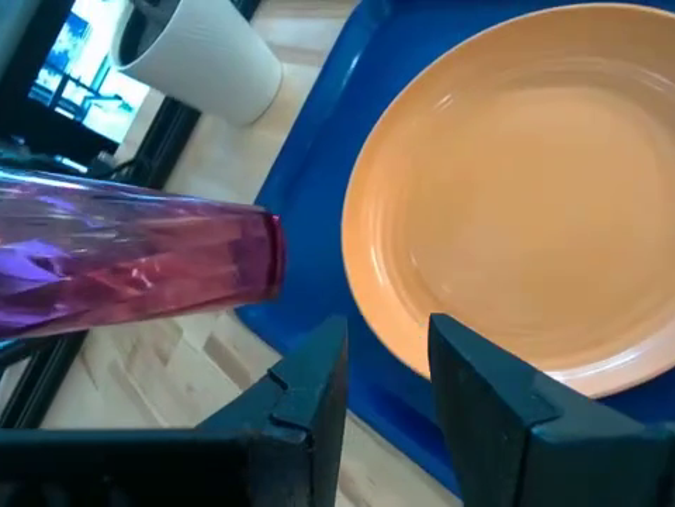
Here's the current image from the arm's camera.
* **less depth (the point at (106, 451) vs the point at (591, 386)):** point at (106, 451)
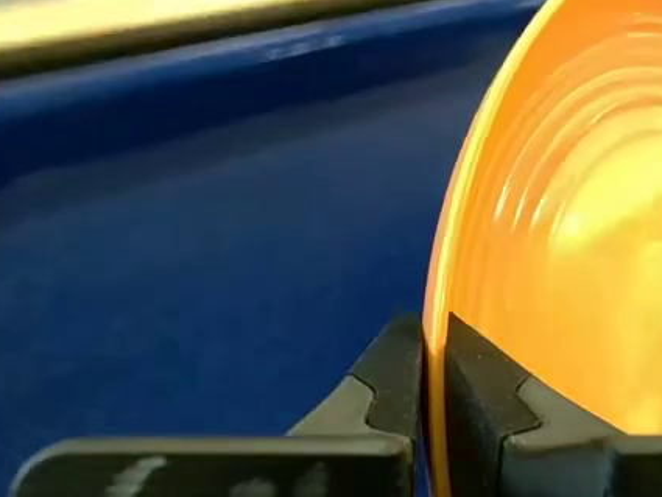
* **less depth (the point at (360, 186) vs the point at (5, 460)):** point at (5, 460)
